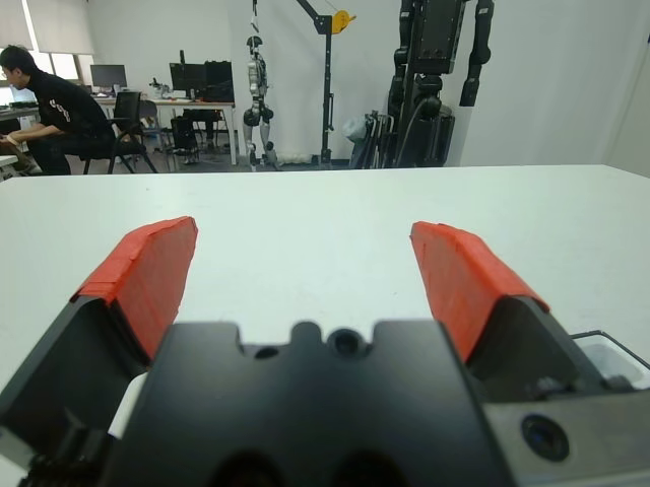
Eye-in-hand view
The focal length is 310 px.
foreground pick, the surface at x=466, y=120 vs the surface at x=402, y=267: the surface at x=402, y=267
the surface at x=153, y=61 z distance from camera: 3.396 m
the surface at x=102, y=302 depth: 0.071 m
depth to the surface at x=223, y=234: 0.381 m
